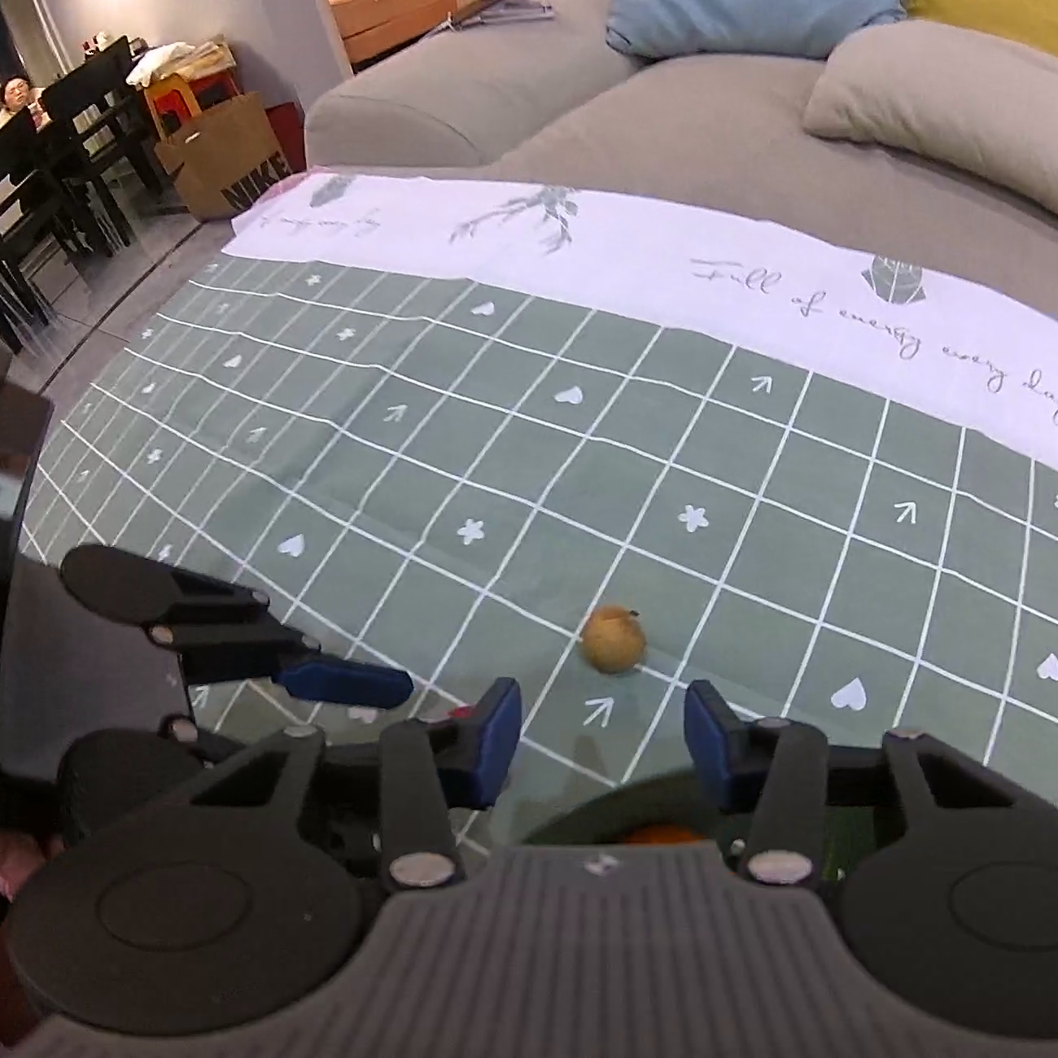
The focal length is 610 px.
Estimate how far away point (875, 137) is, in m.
0.422
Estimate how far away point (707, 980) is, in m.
0.039
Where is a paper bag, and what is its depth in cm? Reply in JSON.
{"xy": [225, 155], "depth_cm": 122.8}
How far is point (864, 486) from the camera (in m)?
0.280
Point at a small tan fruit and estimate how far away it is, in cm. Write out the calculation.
Pixel: (614, 644)
Opposite edges: (601, 606), (622, 672)
Apparent size = √((622 − 601)² + (672 − 606)²) = 69 px
True size ≈ 2.8 cm
Distance from the camera = focal length × true size ÷ apparent size = 610 × 2.8 ÷ 69 = 24.8 cm
